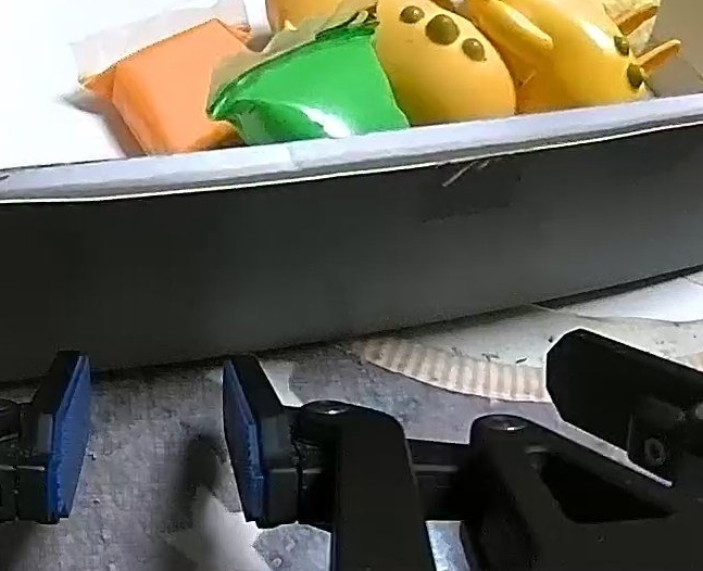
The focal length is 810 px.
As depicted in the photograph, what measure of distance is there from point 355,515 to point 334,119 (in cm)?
12.6

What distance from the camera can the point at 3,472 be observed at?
94 mm

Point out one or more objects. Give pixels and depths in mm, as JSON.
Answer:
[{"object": "orange pack", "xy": [162, 93], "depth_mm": 221}, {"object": "green packet", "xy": [309, 93], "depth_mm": 193}, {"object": "box", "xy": [260, 251], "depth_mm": 164}, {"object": "yellow toys", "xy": [434, 34], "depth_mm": 207}]

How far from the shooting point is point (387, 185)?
0.515 ft

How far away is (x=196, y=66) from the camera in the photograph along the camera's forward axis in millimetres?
228

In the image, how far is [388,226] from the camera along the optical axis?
17.0 centimetres

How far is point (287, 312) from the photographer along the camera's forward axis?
0.617 feet

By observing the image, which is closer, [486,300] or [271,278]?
[271,278]

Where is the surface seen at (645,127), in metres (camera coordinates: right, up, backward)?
(0.069, 0.033, -0.174)

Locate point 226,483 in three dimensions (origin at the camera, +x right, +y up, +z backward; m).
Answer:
(-0.027, -0.046, -0.183)

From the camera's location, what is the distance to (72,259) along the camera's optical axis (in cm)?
15.0

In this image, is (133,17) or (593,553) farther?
(133,17)

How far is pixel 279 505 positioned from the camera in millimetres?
107

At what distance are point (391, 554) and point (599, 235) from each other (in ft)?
0.486

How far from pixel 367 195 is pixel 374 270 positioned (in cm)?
2.8

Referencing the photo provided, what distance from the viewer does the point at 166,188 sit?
140mm

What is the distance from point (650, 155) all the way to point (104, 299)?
129 millimetres

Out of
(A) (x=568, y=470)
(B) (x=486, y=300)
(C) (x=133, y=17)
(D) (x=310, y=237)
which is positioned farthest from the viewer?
(C) (x=133, y=17)
